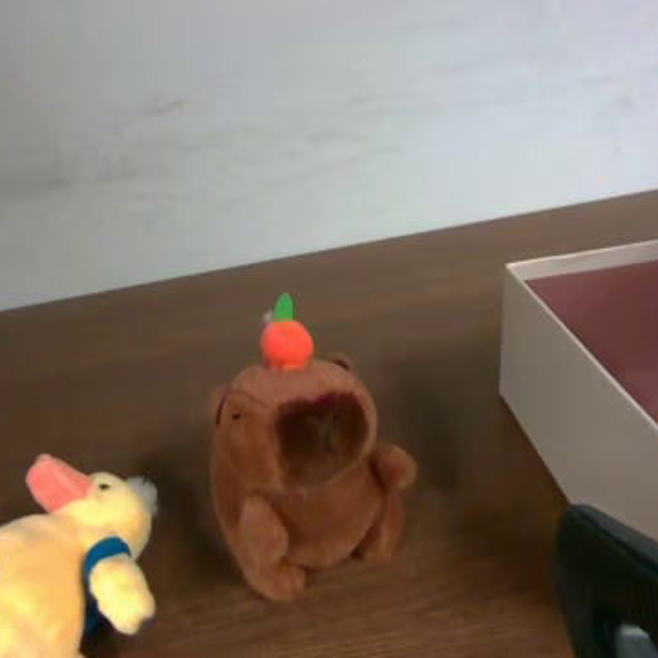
1. tell me up or down in the wrist image to point at the yellow duck plush
Down.
2. If the end effector travels 6 inches straight along where it's pointed, does it stop short of the yellow duck plush?
No.
3. right of the claw: the yellow duck plush?
No.
